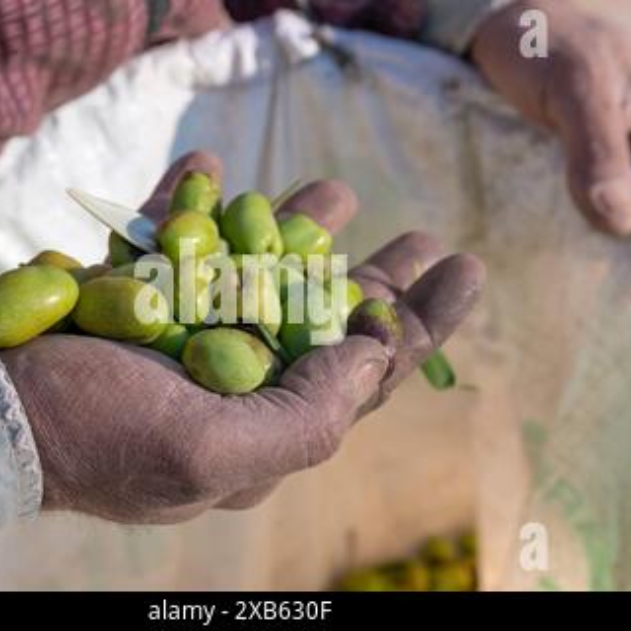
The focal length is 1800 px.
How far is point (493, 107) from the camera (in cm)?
53.8
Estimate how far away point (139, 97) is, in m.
0.532
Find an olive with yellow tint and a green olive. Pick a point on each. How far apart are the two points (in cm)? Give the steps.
Olive with yellow tint: pixel (121, 310), depth ≈ 40.9 cm
Green olive: pixel (20, 304), depth ≈ 40.1 cm
Gap in the image plane ≈ 2.2 cm
Depth gap = 40.9 − 40.1 = 0.8 cm
Distance = √(gap in the image plane² + depth gap²) = √(2.2² + 0.8²) = 2.3 cm
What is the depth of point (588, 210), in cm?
49.8
